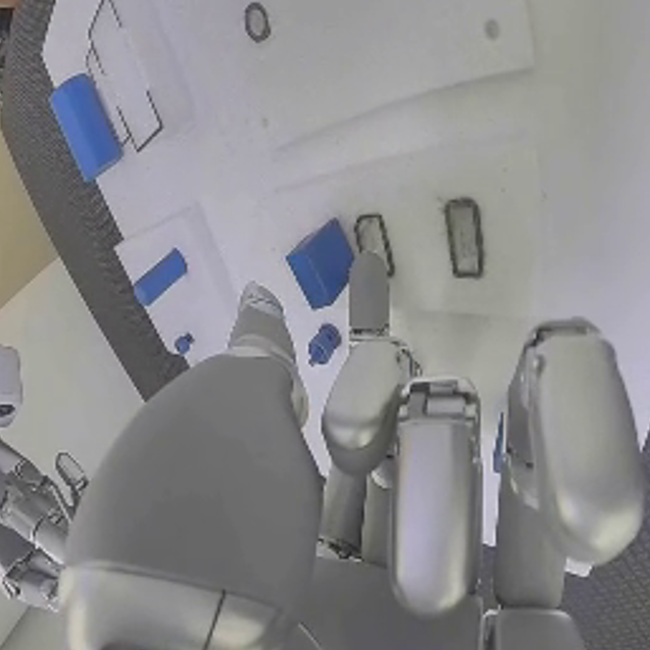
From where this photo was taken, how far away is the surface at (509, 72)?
Looks like 7.9cm.
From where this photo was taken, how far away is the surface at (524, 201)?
Looks like 9.7cm.
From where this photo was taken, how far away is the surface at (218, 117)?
Looks like 15.3cm.
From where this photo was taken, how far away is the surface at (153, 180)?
Looks like 21.3cm.
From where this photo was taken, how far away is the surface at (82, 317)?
Looks like 125.7cm.
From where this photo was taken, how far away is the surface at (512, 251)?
Looks like 10.6cm.
